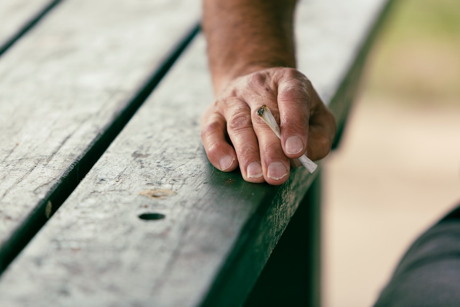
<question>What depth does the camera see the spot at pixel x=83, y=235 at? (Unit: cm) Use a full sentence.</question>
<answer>From the lens, the spot at pixel x=83, y=235 is about 47.8 centimetres away.</answer>
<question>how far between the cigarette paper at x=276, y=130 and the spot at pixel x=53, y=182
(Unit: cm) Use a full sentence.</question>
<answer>The real-world distance between the cigarette paper at x=276, y=130 and the spot at pixel x=53, y=182 is approximately 14.9 centimetres.</answer>
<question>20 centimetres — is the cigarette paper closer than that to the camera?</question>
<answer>no</answer>
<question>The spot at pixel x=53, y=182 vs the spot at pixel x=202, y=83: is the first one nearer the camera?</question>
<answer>yes</answer>
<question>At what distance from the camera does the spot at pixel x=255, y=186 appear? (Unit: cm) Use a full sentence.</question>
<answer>The camera sees the spot at pixel x=255, y=186 at a depth of 53.3 centimetres.</answer>
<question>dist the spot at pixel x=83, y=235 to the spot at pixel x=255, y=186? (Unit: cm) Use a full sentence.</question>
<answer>As the crow flies, the spot at pixel x=83, y=235 to the spot at pixel x=255, y=186 is 11.8 centimetres.</answer>
